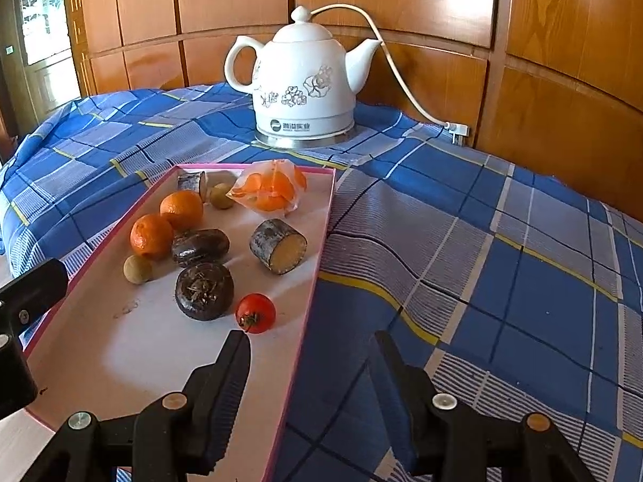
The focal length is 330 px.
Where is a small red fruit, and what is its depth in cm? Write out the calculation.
Location: (254, 312)
Endpoints: (246, 295), (264, 331)
Apparent size = sqrt((264 - 246)^2 + (331 - 295)^2) = 40 px
True size: about 2.6 cm
Depth = focal length * true size / apparent size = 330 * 2.6 / 40 = 21.4 cm
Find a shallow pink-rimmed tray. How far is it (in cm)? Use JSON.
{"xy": [117, 344], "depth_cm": 20.5}
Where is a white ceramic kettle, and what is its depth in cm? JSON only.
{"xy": [305, 82], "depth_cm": 38.1}
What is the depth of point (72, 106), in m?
0.68
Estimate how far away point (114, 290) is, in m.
0.24
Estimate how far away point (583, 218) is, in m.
0.33
